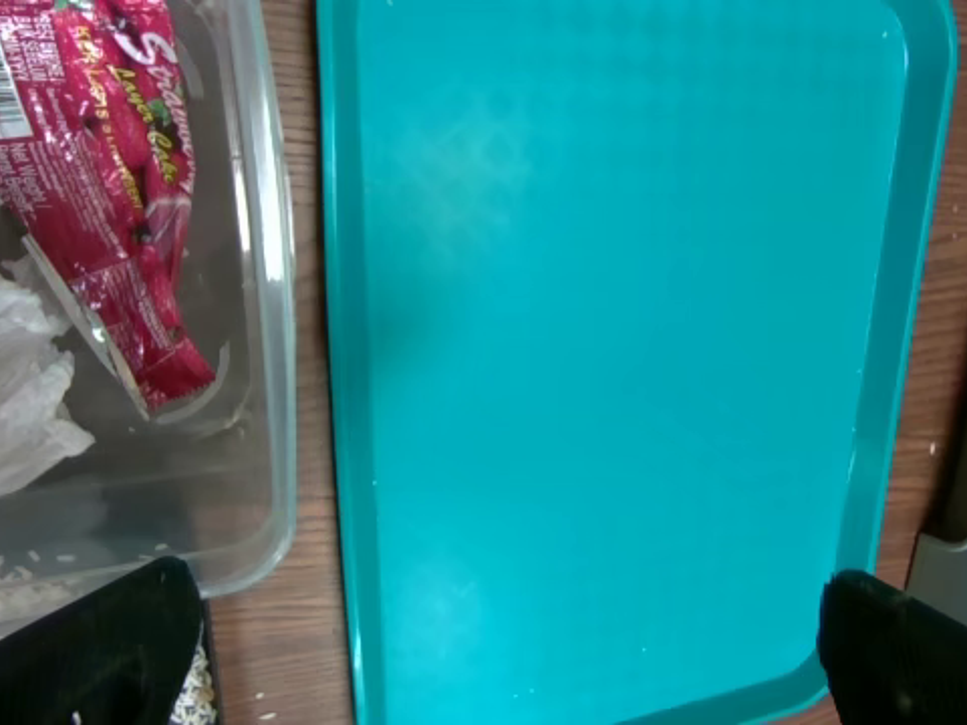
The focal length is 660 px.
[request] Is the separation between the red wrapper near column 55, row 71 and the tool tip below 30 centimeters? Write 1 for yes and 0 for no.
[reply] 1
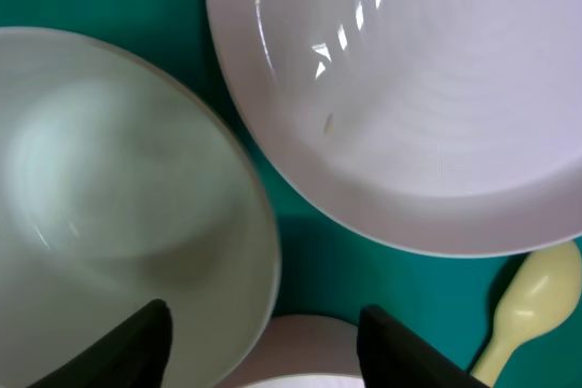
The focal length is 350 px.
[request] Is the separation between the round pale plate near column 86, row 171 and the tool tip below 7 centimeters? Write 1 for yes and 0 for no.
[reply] 0
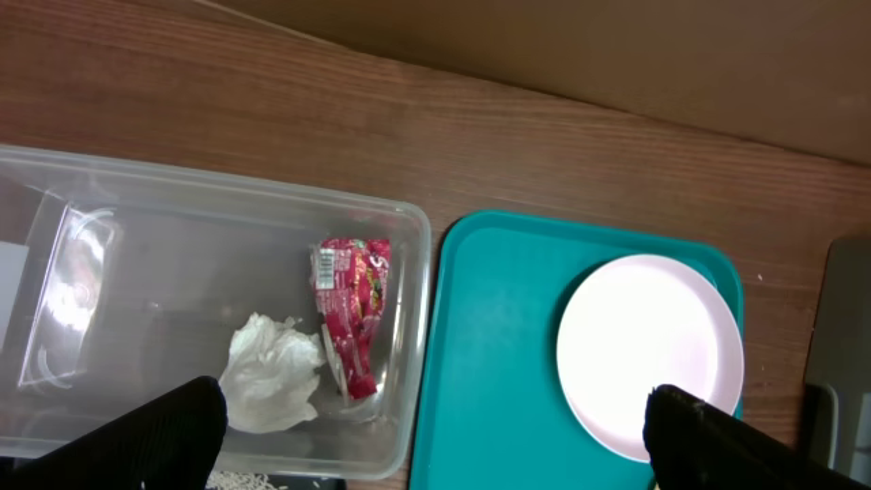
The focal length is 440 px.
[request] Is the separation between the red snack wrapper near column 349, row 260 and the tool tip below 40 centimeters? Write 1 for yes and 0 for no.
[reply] 1
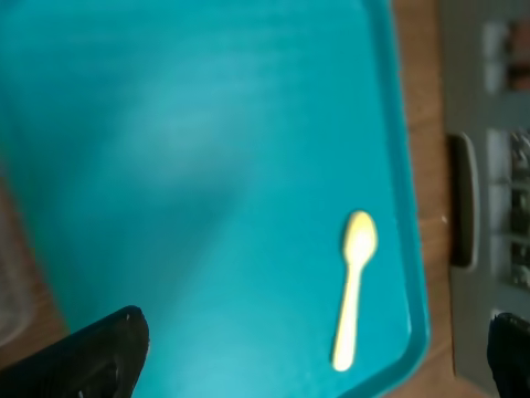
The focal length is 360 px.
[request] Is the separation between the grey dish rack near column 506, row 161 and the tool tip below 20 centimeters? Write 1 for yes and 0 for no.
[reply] 0
